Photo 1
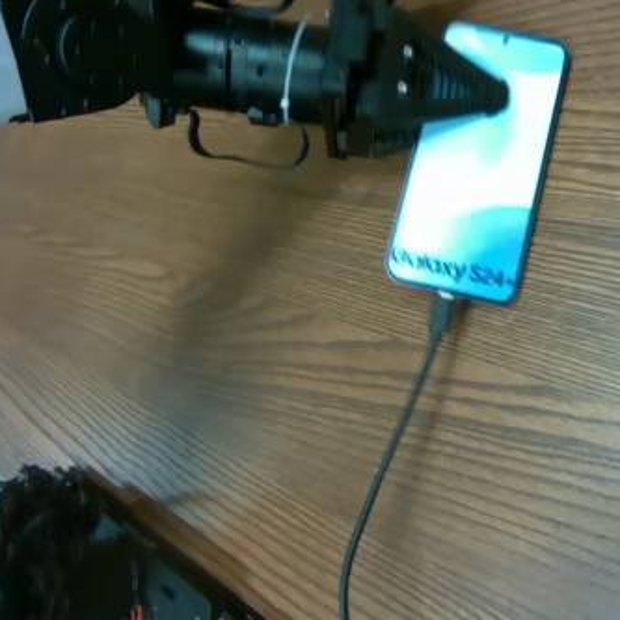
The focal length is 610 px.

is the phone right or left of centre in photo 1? right
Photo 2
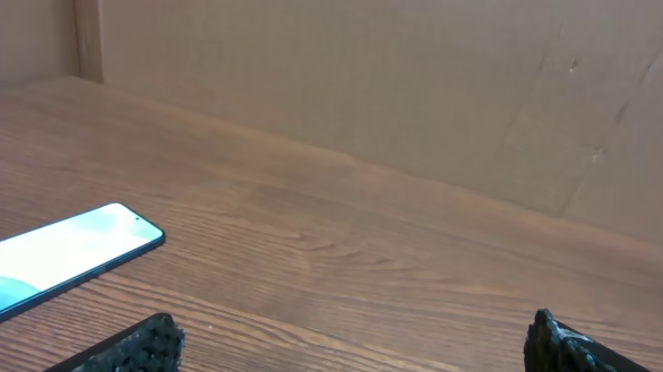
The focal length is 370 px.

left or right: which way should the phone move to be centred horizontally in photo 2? right
